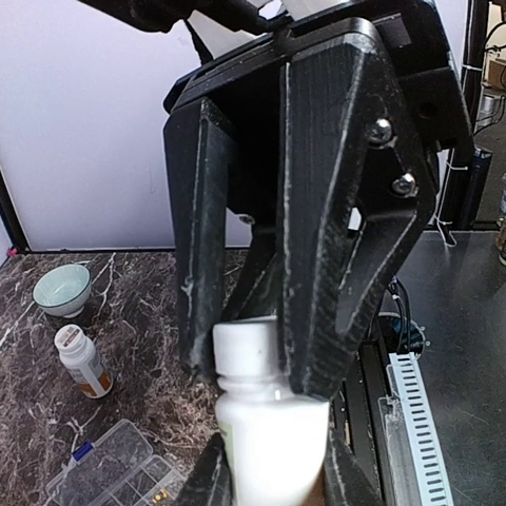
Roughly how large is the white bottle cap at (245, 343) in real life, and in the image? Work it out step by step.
Real span: about 1.2 cm
Edges: (243, 321), (249, 376)
Span in pixels = sqrt((249 - 243)^2 + (376 - 321)^2) = 55 px
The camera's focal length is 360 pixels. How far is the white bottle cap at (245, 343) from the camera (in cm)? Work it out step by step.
Depth = focal length * real span / span in pixels = 360 * 1.2 / 55 = 7.9 cm
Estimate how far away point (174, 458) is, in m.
0.373
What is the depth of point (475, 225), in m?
0.739
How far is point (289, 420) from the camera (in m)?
0.072
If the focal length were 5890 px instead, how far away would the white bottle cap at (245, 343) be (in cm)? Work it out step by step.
Depth = focal length * real span / span in pixels = 5890 * 1.2 / 55 = 128.5 cm
